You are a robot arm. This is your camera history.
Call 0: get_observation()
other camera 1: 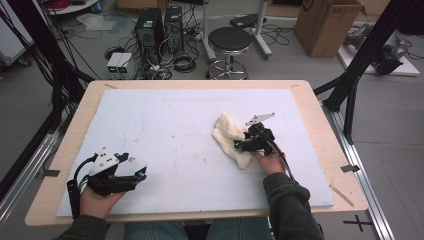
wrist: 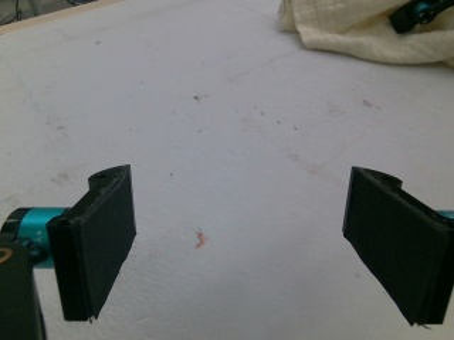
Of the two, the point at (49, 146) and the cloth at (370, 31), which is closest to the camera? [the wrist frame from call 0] the point at (49, 146)
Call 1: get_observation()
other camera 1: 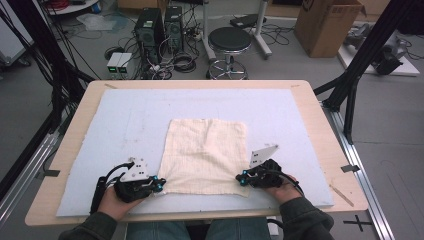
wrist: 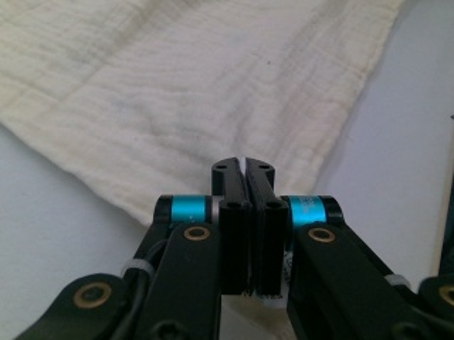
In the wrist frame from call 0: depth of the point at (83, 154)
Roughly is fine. approximately 22 cm
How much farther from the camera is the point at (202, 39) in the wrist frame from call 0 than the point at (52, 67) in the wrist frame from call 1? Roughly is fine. 17 cm
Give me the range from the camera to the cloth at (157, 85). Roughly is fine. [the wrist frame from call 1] approximately 17 cm
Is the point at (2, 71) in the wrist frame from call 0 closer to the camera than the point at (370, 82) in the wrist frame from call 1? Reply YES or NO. NO
